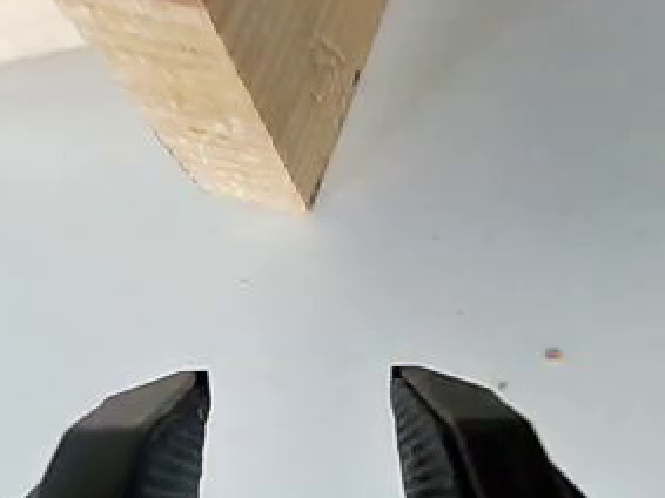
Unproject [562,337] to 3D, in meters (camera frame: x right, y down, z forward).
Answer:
(0.039, 0.015, 0.124)

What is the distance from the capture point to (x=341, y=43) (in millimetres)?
154

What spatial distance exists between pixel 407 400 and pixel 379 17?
10.7 centimetres

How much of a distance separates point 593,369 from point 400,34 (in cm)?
8.5

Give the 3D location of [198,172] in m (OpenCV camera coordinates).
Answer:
(-0.029, -0.016, 0.156)

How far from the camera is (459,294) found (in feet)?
0.436

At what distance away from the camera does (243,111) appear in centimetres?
12.8

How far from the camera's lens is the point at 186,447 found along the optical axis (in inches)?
3.12

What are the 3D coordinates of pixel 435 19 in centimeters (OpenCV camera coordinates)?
(2.2, -4.9, 16.4)

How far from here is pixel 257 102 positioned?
125 millimetres

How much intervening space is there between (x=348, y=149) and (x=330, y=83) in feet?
0.045

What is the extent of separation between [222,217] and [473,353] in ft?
0.205

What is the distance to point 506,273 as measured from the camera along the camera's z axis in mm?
133

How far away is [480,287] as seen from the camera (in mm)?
132

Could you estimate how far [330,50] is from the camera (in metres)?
0.150

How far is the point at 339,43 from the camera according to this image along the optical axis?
0.152m
